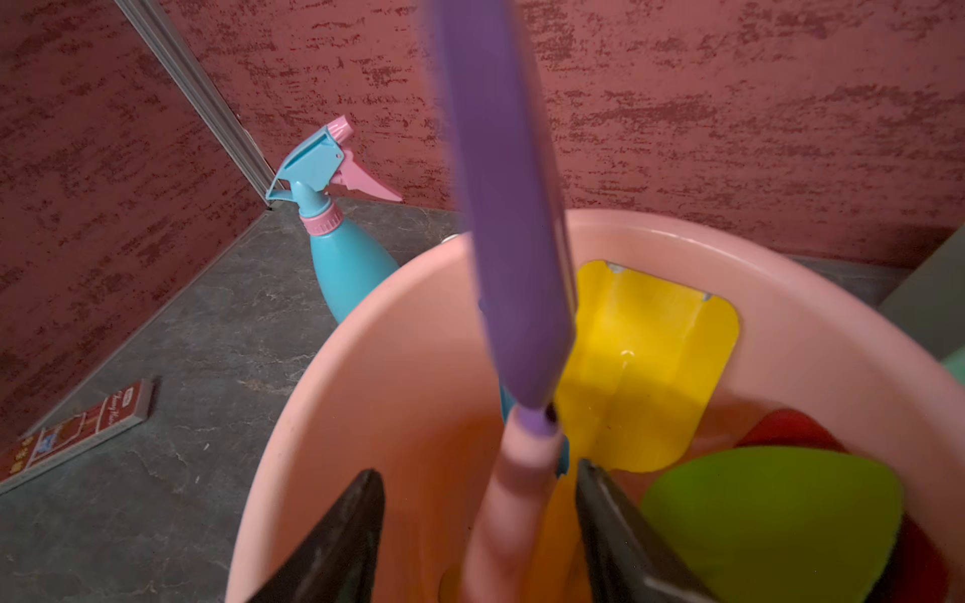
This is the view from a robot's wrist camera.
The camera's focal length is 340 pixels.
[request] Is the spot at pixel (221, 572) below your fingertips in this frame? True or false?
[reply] true
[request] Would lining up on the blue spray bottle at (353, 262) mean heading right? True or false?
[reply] false
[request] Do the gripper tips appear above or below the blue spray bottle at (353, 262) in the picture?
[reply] below
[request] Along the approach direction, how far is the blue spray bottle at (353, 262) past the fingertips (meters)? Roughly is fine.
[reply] about 0.21 m
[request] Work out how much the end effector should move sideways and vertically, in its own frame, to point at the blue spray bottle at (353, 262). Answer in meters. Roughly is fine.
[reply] left 0.11 m, down 0.02 m
